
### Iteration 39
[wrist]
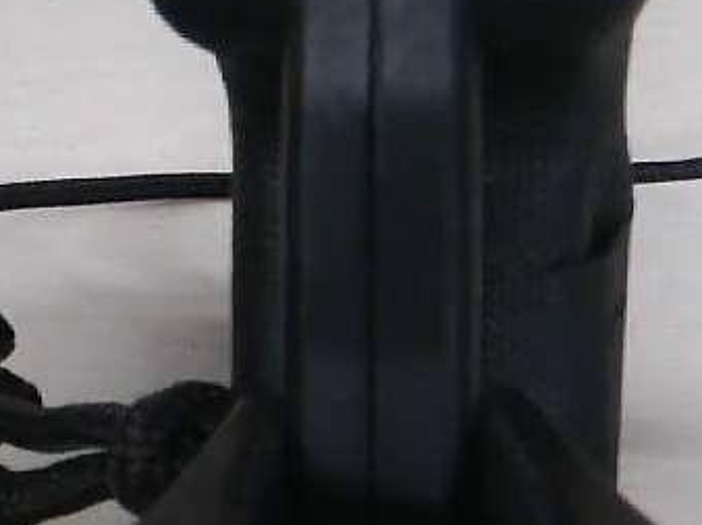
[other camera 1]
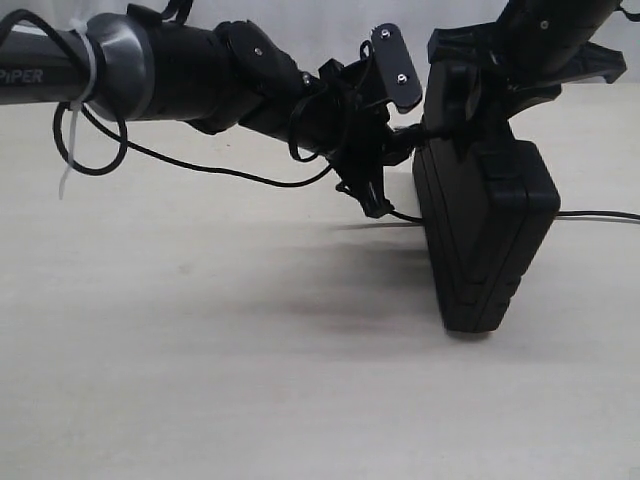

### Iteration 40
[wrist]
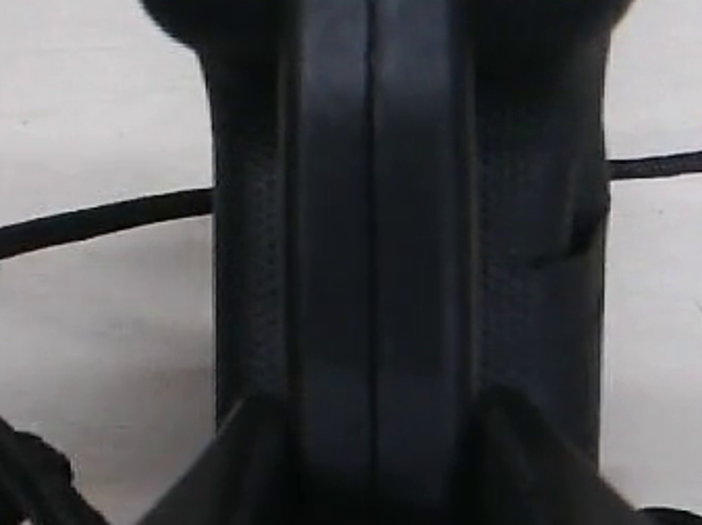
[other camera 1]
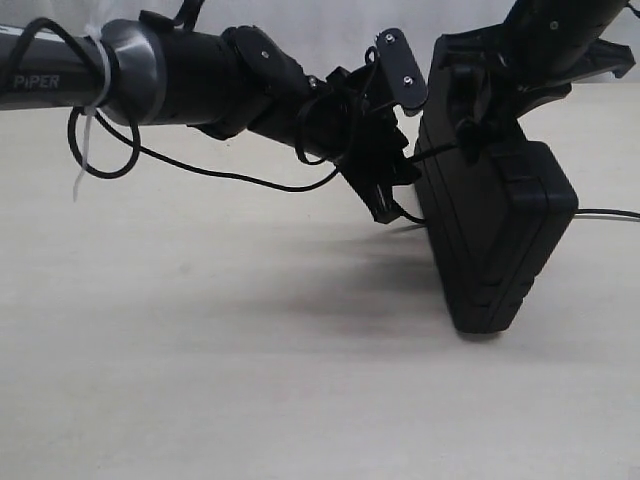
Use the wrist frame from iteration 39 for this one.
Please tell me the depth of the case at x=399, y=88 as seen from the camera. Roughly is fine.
Approximately 105 millimeters.
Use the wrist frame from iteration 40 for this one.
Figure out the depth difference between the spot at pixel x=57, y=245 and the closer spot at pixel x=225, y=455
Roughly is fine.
Approximately 230 millimeters.
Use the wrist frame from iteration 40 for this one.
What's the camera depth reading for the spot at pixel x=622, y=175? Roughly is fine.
Approximately 314 millimeters.
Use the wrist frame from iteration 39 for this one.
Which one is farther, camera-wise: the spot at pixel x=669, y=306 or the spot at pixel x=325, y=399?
The spot at pixel x=669, y=306.
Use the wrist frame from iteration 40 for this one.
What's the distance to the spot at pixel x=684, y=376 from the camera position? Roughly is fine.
Approximately 315 millimeters.
